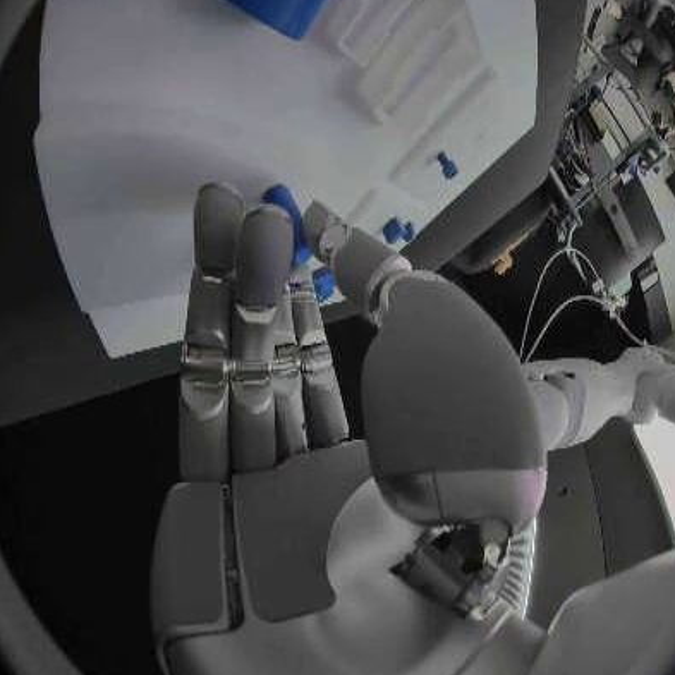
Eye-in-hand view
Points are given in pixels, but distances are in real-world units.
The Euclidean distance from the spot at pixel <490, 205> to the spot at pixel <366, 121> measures 414 millimetres.
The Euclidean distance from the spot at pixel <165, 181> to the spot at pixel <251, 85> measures 59 millimetres.
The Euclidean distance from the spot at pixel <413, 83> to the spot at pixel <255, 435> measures 172 millimetres.
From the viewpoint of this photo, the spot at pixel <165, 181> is 88 millimetres away.
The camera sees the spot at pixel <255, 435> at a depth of 87 millimetres.
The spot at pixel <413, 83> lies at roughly 99 millimetres from the camera.
